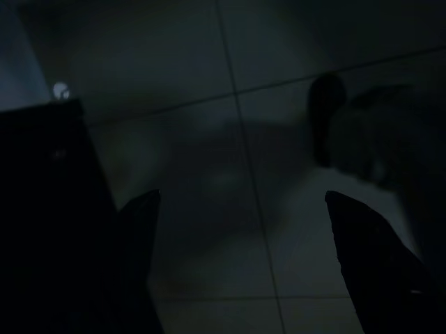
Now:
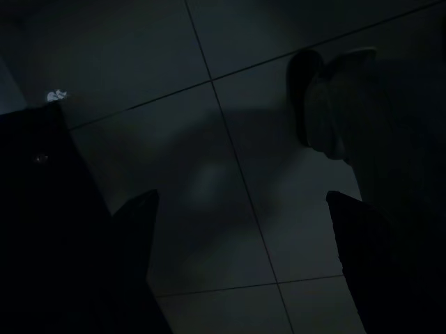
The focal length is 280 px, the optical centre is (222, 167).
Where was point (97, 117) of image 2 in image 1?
[117, 117]
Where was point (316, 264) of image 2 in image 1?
[317, 281]
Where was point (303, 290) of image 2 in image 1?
[301, 305]
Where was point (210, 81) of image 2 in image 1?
[234, 94]
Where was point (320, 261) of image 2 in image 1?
[321, 279]
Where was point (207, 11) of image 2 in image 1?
[238, 26]
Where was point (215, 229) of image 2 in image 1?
[221, 238]
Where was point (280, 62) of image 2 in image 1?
[304, 82]
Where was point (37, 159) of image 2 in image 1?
[56, 154]
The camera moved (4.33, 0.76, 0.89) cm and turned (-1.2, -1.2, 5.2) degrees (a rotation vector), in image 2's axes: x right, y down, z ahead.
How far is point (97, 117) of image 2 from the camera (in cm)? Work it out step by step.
In image 1: (117, 117)
Lens distortion: small
Corrected for the turn = (117, 117) rotated by (1.2, 1.2, -5.2) degrees = (119, 121)
Parallax in x = 119 - 97 = 22 px
Pixels from centre = 119 - 222 = -103 px
Depth = (focal length * move right - pixels from centre * move ahead) / parallax = (280 * 4.33 - (-103) * 0.89) / 22 = (1212.4 - (-91.67)) / 22 = 1304.07 / 22 = 59.3 cm
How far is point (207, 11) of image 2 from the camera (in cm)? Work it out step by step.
In image 1: (238, 26)
Lens distortion: small
Corrected for the turn = (238, 26) rotated by (1.2, 1.2, -5.2) degrees = (231, 17)
Parallax in x = 231 - 207 = 24 px
Pixels from centre = 231 - 222 = 9 px
Depth = (focal length * move right - pixels from centre * move ahead) / parallax = (280 * 4.33 - 9 * 0.89) / 24 = (1212.4 - 8.01) / 24 = 1204.39 / 24 = 50.2 cm
